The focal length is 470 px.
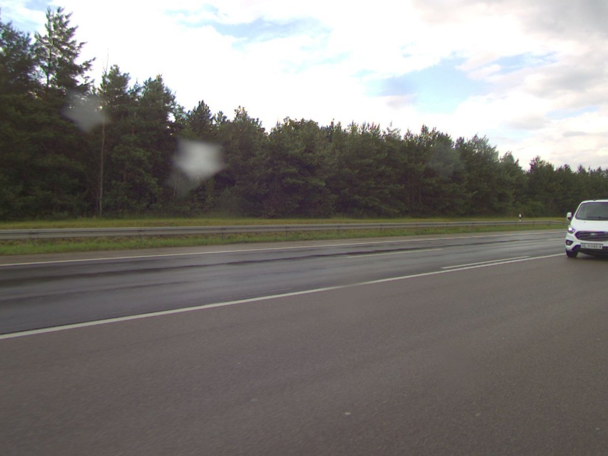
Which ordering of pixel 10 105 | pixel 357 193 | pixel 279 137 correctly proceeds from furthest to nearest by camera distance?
pixel 357 193, pixel 279 137, pixel 10 105

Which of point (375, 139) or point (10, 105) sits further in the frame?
point (375, 139)

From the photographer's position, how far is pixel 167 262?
1299cm

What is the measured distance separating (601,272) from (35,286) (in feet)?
43.0

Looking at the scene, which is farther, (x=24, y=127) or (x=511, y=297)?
(x=24, y=127)

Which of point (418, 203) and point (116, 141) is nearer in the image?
point (116, 141)

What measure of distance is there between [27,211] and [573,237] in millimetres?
25758

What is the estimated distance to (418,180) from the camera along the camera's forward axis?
1871 inches

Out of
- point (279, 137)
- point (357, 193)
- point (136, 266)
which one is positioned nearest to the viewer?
point (136, 266)

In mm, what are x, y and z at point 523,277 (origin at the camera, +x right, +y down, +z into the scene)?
(4966, 1076, 11519)

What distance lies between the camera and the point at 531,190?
78381 millimetres

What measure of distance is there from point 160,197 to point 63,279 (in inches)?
896

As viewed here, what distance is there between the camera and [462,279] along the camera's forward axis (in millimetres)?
10902

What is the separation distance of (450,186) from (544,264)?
34.4 meters

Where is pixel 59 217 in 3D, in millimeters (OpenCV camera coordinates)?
(-13380, -552, 24729)

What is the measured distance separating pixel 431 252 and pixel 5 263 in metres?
13.6

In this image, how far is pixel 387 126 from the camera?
48782mm

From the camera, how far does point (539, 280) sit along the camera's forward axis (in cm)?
1090

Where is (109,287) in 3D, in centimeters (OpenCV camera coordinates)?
(-363, 108, 854)

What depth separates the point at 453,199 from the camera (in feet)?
160

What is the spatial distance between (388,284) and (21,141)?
20781 millimetres

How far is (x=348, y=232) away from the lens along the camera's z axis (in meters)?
27.7

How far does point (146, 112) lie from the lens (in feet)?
89.3
